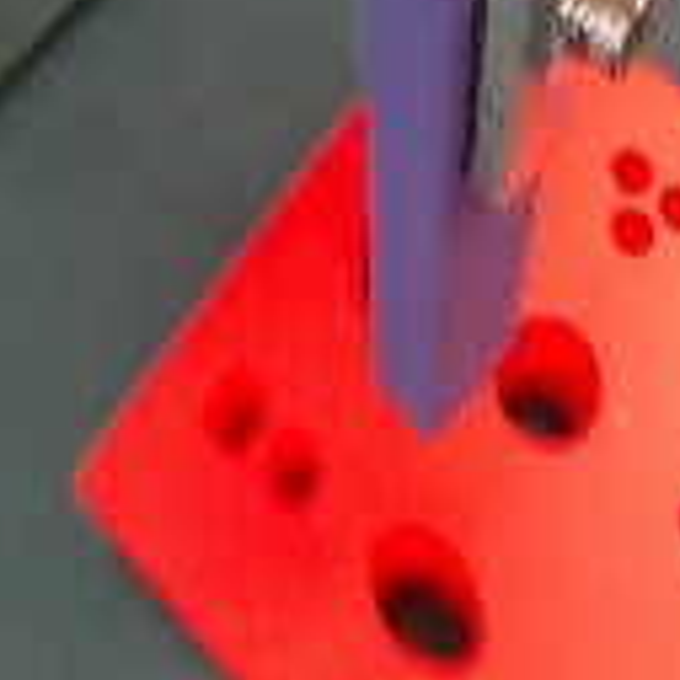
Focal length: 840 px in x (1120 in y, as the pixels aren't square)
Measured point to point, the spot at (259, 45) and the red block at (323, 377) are 17 cm apart.
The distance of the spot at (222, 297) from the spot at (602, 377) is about 13 cm.
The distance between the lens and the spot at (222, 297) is 30 cm.
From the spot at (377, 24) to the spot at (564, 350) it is 18 cm.
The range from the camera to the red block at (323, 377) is 28 cm.
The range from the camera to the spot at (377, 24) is 14 cm.
